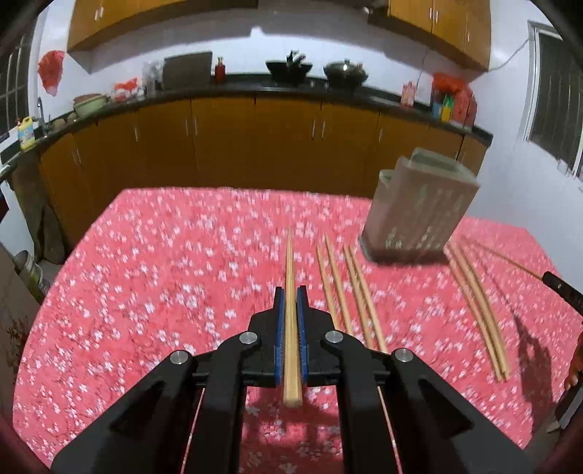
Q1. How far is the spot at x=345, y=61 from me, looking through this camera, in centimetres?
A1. 117.0 centimetres.

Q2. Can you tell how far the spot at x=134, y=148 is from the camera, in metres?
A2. 1.142 metres.

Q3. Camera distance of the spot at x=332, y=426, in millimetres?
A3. 132 millimetres.

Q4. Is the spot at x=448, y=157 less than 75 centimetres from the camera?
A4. No.

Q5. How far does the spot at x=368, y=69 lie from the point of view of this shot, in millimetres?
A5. 1403 millimetres.

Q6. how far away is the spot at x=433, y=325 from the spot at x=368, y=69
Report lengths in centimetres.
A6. 196.3 centimetres.

